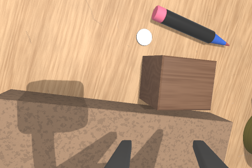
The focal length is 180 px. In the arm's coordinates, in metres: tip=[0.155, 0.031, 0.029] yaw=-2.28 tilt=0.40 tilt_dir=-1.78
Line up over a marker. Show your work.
Marker: at (186, 26)
Where the gripper would land: (140, 121)
Gap right in the picture ≈ 0.065 m
Gap up in the picture ≈ 0.094 m
Picture right, in the arm's axes = (cos(yaw), sin(yaw)) = (cos(-2.28), sin(-2.28)) = (-0.651, -0.759)
Picture up, in the arm's axes = (-sin(yaw), cos(yaw)) = (0.759, -0.651)
Move = gap right × picture right + gap up × picture up = 0.065 × (-0.651, -0.759) + 0.094 × (0.759, -0.651) = (0.029, -0.111) m
New position = tip + move = (0.155, 0.031) + (0.029, -0.111) = (0.184, -0.080) m
Length of the move = √(0.029² + (-0.111)²) = 0.115 m
Already lined up (within 0.02 m)? 0.115 ≥ 0.02, so no
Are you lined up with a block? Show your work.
Block: at (177, 82)
Where the gripper would land: (140, 121)
Gap right in the picture ≈ 0.032 m
Gap up in the picture ≈ 0.037 m
Picture right, in the arm's axes = (cos(yaw), sin(yaw)) = (cos(-2.28), sin(-2.28)) = (-0.651, -0.759)
Picture up, in the arm's axes = (-sin(yaw), cos(yaw)) = (0.759, -0.651)
Move = gap right × picture right + gap up × picture up = 0.032 × (-0.651, -0.759) + 0.037 × (0.759, -0.651) = (0.007, -0.048) m
New position = tip + move = (0.155, 0.031) + (0.007, -0.048) = (0.162, -0.017) m
Length of the move = √(0.007² + (-0.048)²) = 0.049 m
Lined up (within 0.02 m)? 0.049 ≥ 0.02, so no
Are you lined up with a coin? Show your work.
Coin: at (144, 37)
Where the gripper would land: (140, 121)
Gap right in the picture ≈ 0.018 m
Gap up in the picture ≈ 0.082 m
Picture right, in the arm's axes = (cos(yaw), sin(yaw)) = (cos(-2.28), sin(-2.28)) = (-0.651, -0.759)
Picture up, in the arm's axes = (-sin(yaw), cos(yaw)) = (0.759, -0.651)
Move = gap right × picture right + gap up × picture up = 0.018 × (-0.651, -0.759) + 0.082 × (0.759, -0.651) = (0.051, -0.067) m
New position = tip + move = (0.155, 0.031) + (0.051, -0.067) = (0.206, -0.036) m
Length of the move = √(0.051² + (-0.067)²) = 0.084 m
Lined up (within 0.02 m)? 0.084 ≥ 0.02, so no
